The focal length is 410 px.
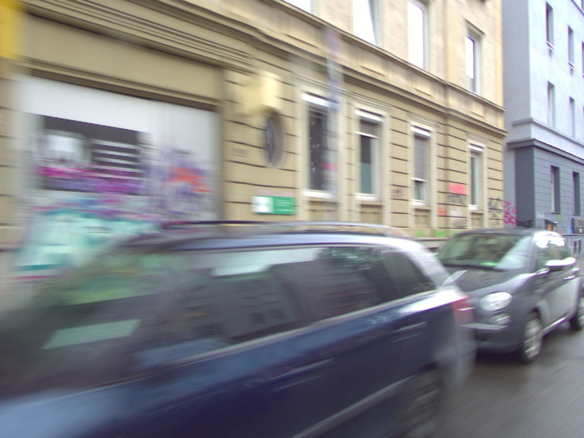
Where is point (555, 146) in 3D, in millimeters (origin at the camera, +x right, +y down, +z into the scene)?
(10761, -2854, 17000)

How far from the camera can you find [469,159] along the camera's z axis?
12343mm

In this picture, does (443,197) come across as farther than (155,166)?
Yes

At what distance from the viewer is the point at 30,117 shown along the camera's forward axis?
5.05 meters

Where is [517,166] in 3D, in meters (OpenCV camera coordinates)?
(8.85, -1.97, 16.34)

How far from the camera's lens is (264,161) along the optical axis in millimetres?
7146

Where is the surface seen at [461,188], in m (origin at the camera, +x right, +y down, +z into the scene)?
(4.88, -0.84, 11.94)

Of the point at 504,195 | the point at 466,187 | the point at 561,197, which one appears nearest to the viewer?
the point at 466,187

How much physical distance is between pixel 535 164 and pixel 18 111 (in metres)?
16.7

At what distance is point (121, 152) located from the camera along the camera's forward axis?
5.73m

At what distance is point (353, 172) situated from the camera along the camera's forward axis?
8766 millimetres

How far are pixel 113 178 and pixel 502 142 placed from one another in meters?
15.7

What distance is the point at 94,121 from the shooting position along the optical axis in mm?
5509

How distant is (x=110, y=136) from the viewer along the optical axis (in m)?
5.66

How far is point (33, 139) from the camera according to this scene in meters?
5.08

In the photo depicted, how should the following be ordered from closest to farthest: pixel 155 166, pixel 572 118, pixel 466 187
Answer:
pixel 155 166 < pixel 466 187 < pixel 572 118

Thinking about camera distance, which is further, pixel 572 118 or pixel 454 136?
pixel 572 118

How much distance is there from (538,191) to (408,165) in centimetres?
862

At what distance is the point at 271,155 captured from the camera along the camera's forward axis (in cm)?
753

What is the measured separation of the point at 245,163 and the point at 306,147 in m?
1.52

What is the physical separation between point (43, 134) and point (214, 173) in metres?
2.45

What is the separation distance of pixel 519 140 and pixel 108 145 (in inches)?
610

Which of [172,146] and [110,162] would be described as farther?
[172,146]
